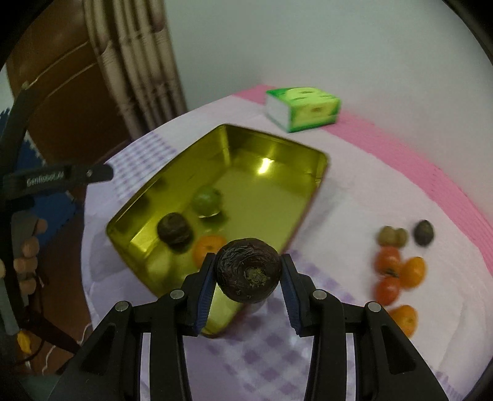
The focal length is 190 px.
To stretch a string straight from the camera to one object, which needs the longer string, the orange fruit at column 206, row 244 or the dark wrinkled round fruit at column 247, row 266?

The orange fruit

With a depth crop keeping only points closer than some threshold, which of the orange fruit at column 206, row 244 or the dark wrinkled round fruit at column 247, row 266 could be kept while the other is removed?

The dark wrinkled round fruit

